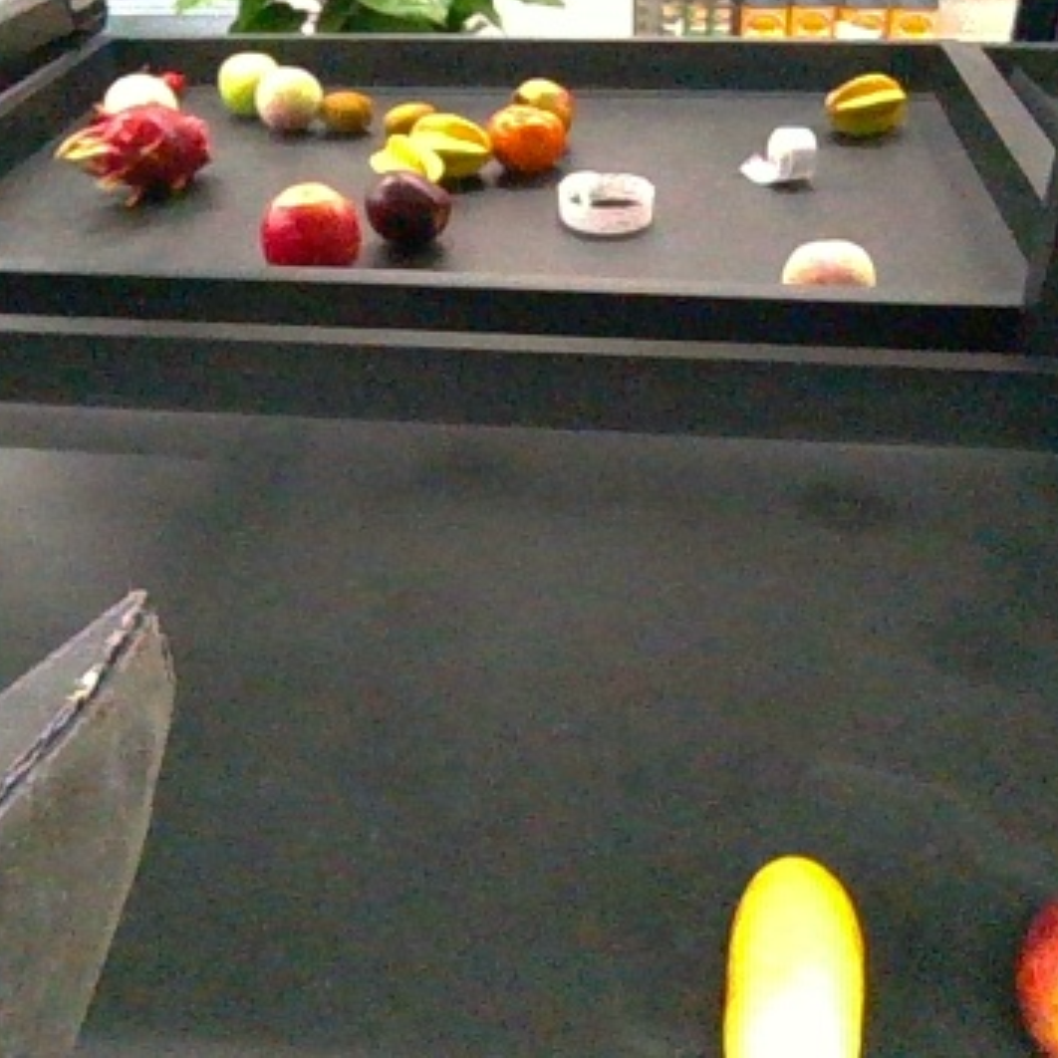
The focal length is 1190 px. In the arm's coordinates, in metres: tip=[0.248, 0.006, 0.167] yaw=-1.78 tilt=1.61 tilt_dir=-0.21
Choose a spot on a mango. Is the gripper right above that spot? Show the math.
Mango: at (796, 963)
Going straight down, the gripper lands: below the picture
Error right in the picture ≈ 0.088 m
Error up in the picture ≈ 0.231 m
Picture right, in the arm's axes = (cos(yaw), sin(yaw)) = (cos(-1.78), sin(-1.78)) = (-0.208, -0.978)
Picture up, in the arm's axes = (-sin(yaw), cos(yaw)) = (0.978, -0.208)
Move = error right × picture right + error up × picture up = 0.088 × (-0.208, -0.978) + 0.231 × (0.978, -0.208) = (0.208, -0.134) m
Target = tip + move = (0.248, 0.006) + (0.208, -0.134) = (0.456, -0.128) m
Distance to move = √(0.208² + (-0.134)²) = 0.247 m
Lined up (within 0.02 m)? 0.247 ≥ 0.02, so no
